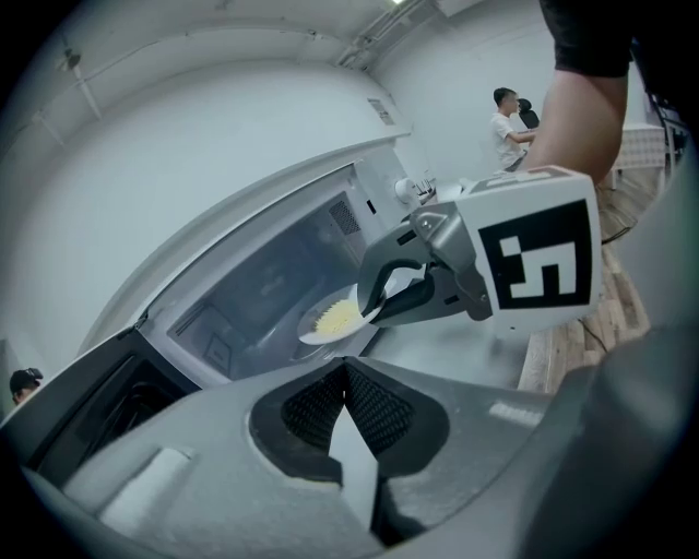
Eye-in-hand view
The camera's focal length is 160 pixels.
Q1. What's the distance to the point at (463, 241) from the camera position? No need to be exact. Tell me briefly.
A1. Somewhere near 8 cm.

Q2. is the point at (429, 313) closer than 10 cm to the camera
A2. no

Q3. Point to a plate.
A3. (333, 320)

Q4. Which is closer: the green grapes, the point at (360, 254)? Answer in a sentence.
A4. I can't tell, because I don't see any green grapes.

